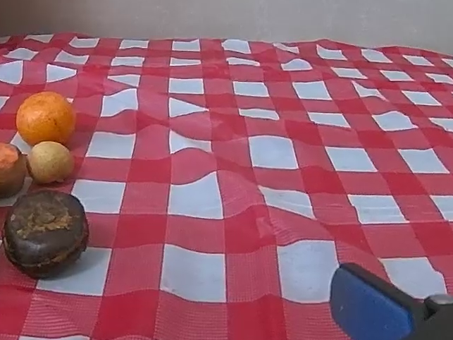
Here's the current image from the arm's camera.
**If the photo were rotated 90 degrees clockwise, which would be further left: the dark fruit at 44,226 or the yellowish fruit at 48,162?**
The dark fruit

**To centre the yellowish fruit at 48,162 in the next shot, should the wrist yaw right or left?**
Left

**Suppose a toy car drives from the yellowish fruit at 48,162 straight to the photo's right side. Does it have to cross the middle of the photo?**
Yes

